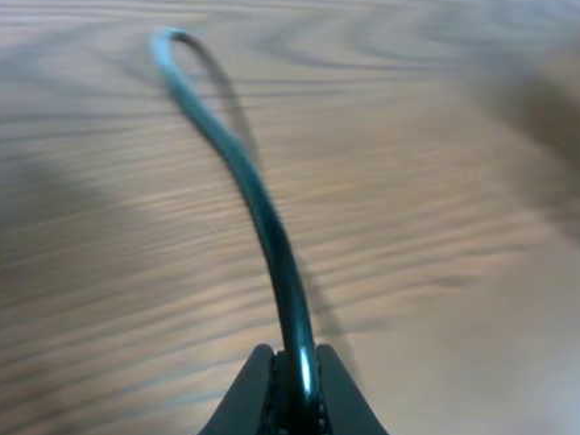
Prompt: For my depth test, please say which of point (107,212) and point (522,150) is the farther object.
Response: point (522,150)

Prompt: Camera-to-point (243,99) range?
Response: 13.6 inches

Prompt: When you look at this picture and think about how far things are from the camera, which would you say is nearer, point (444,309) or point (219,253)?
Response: point (219,253)

